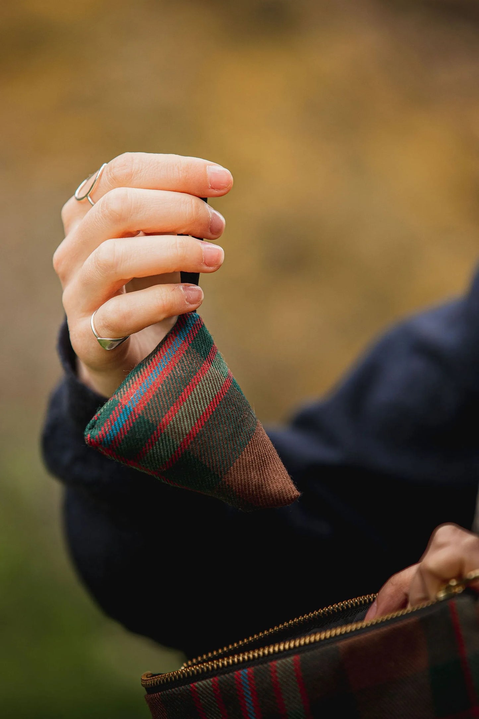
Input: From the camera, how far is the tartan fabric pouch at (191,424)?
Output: 31.7 cm
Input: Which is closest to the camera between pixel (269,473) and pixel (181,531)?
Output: Pixel (269,473)
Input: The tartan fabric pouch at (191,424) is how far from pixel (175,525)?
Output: 17.0 cm
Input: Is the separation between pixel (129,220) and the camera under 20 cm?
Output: No
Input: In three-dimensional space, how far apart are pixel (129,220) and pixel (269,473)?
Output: 13.6 cm
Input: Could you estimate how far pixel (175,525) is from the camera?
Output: 46.7 cm
